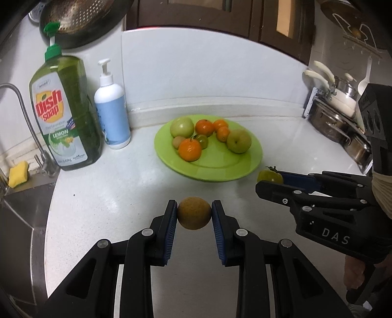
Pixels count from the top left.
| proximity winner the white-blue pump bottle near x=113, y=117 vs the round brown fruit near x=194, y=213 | the round brown fruit |
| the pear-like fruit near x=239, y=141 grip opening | 5.0 centimeters |
